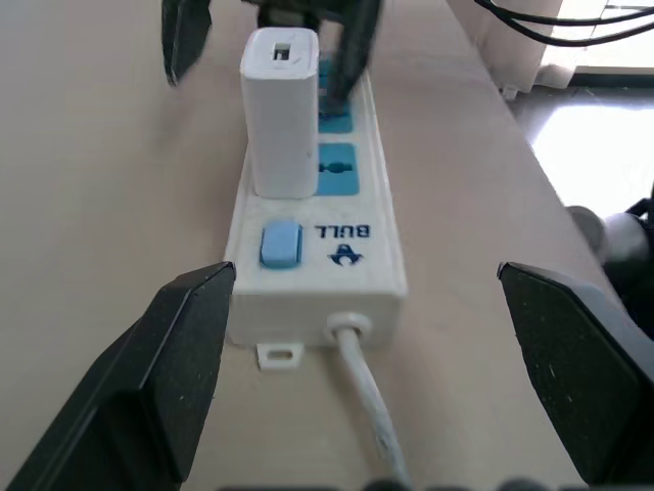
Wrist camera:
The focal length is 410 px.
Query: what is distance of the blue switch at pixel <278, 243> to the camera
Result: 13 cm
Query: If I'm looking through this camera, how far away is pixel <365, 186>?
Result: 15 cm
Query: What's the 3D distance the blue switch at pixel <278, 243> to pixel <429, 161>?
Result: 12 cm
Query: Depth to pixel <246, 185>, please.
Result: 15 cm
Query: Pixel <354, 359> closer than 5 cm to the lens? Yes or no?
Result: No
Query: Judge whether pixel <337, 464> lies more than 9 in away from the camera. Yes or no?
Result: No
